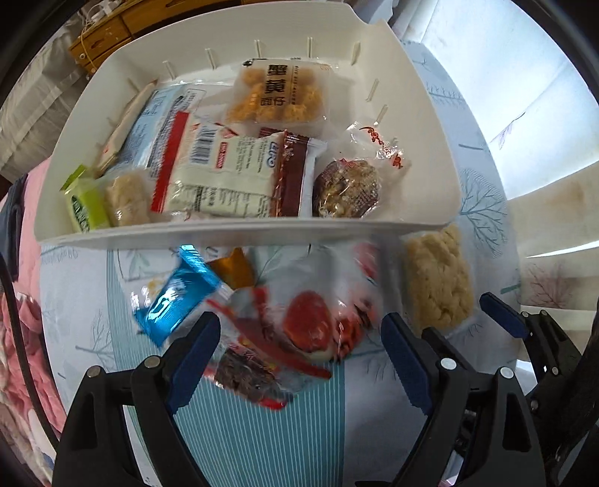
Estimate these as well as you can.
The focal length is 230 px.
Query: Using depth, how far is the surface at column 109, row 238 from the surface at column 346, row 206 in millimetres? No need to be exact. Answer in JSON.
Result: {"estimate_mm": 156}
Query: In this picture, how far from the camera is the surface at column 227, row 223 in millimetres? No need to be exact. Answer in JSON.
Result: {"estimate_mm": 95}
Query: nearer the camera? the surface at column 468, row 168 or the surface at column 346, row 206
Answer in JSON.
Result: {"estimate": "surface at column 346, row 206"}
